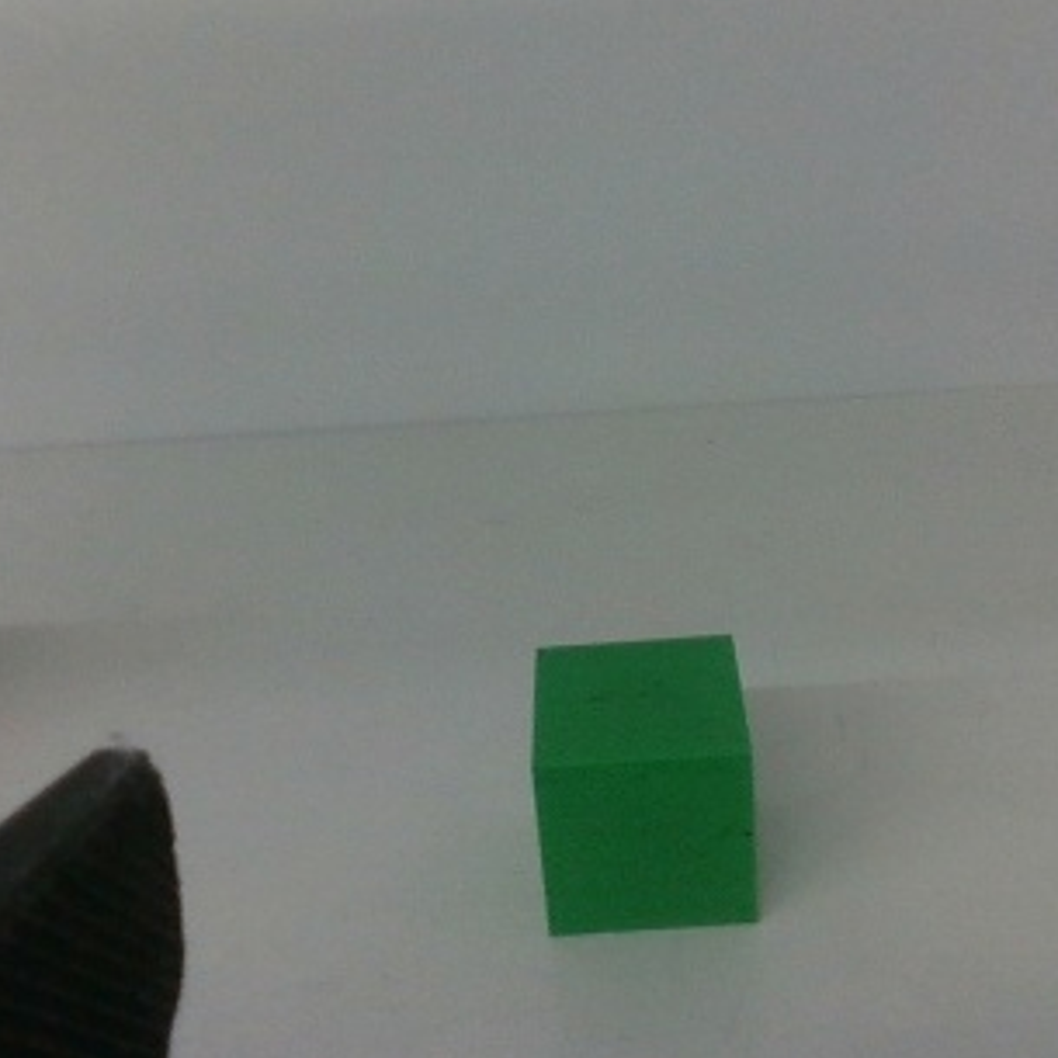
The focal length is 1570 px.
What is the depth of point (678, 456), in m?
0.577
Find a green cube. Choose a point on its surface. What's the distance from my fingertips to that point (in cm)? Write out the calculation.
Where the fingertips would meet: at (657, 865), depth ≈ 11.9 cm
Green cube: at (643, 747), depth ≈ 35.7 cm
Ahead = object depth - fingertip depth = 35.7 - 11.9 = 23.8 cm
Right of the fingertips ≈ 1.0 cm
Down from the fingertips ≈ 3.7 cm
Total distance = √(ahead² + right² + down²) = √(23.8² + 1.0² + 3.7²) = 24.1 cm
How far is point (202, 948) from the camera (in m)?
0.371
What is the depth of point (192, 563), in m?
0.530
